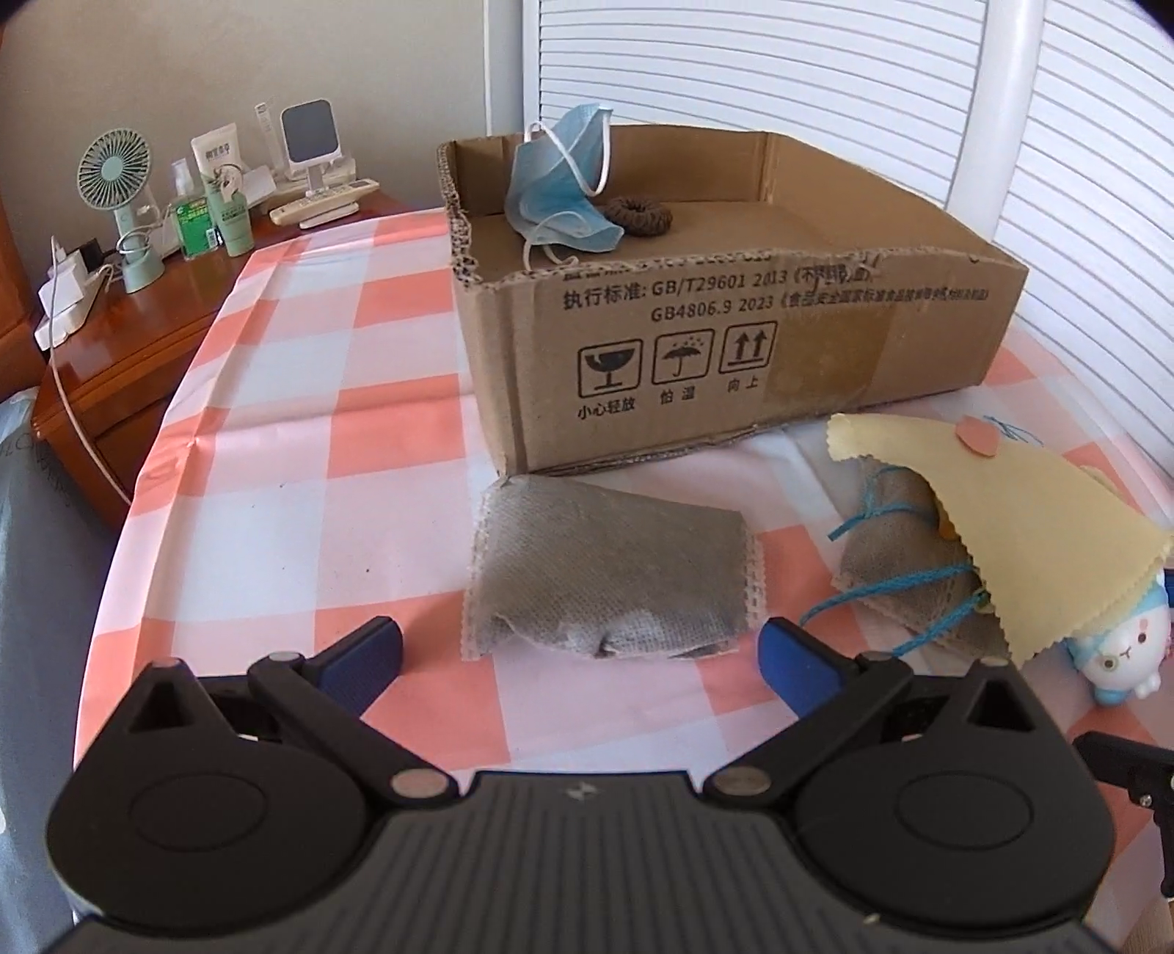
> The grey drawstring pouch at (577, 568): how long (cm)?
8.6 cm.
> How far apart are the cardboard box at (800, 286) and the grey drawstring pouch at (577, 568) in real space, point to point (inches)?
4.4 in
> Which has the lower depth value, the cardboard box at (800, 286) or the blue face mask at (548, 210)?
The cardboard box, it seems.
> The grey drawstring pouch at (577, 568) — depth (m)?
Close to 0.147 m.
